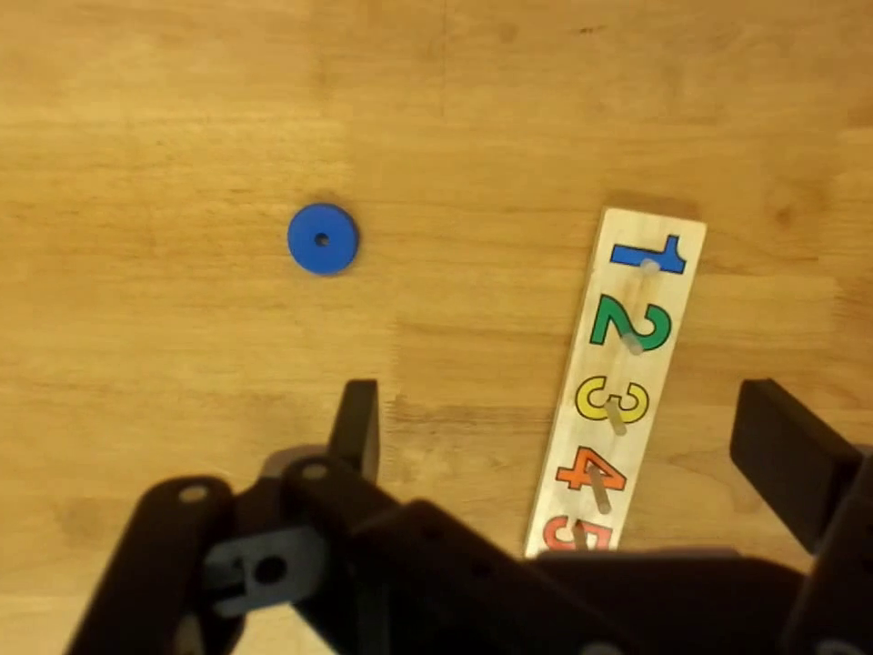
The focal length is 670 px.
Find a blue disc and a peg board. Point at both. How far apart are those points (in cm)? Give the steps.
Blue disc: at (320, 233), depth ≈ 36.6 cm
Peg board: at (611, 374), depth ≈ 37.6 cm
Gap across the image ≈ 18.0 cm
Depth gap = 37.6 − 36.6 = 1.0 cm
Distance = √(gap across the image² + depth gap²) = √(18.0² + 1.0²) = 18.0 cm
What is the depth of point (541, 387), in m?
0.389
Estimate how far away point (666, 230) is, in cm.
35.2
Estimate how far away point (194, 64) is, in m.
0.346
